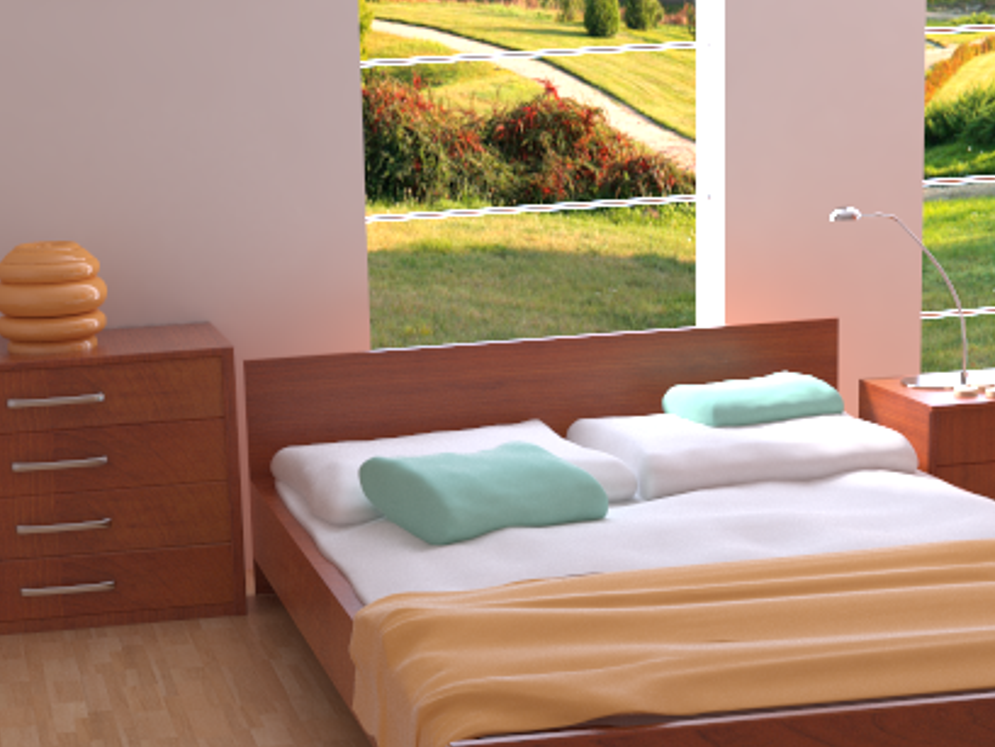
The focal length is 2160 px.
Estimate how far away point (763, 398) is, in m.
4.83
